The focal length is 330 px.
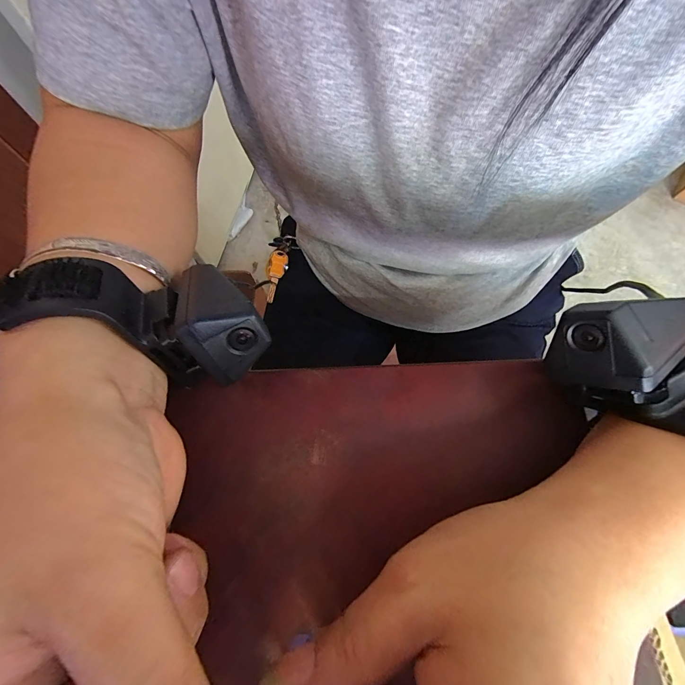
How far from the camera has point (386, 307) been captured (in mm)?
380

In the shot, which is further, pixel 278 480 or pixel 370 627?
pixel 278 480

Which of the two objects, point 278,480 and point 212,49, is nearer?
point 278,480

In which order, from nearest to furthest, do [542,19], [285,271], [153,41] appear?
[542,19], [153,41], [285,271]

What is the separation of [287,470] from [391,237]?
0.174m

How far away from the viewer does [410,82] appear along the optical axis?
0.503 feet

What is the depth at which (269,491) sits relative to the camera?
0.143 meters

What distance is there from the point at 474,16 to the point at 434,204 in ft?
0.258

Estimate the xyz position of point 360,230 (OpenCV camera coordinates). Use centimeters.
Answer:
(1.4, -8.6, 25.1)

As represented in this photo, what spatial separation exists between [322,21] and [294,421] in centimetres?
18.0

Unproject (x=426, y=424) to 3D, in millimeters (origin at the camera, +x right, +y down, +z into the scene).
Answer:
(40, 39, 156)

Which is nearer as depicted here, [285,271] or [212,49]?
[212,49]

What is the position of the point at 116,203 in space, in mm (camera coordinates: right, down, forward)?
(-113, -69, 164)

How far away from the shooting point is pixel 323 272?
0.399 meters

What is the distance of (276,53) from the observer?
0.155 metres

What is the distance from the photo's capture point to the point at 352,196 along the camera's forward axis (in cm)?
21.0

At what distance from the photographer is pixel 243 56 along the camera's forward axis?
174mm

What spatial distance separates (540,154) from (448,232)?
0.066 meters

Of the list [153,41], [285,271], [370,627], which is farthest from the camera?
[285,271]

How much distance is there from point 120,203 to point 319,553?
19.0 centimetres

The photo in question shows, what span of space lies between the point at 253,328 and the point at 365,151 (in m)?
0.124

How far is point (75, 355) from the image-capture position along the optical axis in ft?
0.348

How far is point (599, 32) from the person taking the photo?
4.82 inches
